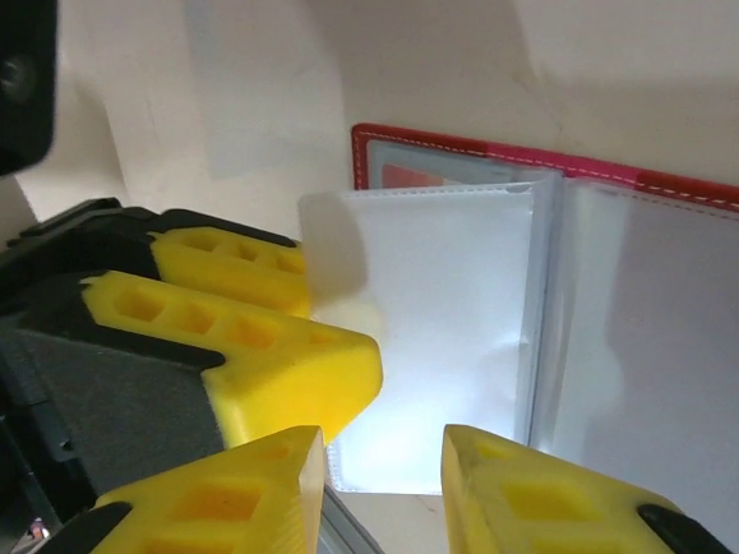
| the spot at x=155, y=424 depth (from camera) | 10 centimeters |
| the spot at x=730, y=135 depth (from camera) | 9 centimeters |
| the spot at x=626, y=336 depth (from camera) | 12 centimeters |
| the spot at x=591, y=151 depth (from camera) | 11 centimeters |
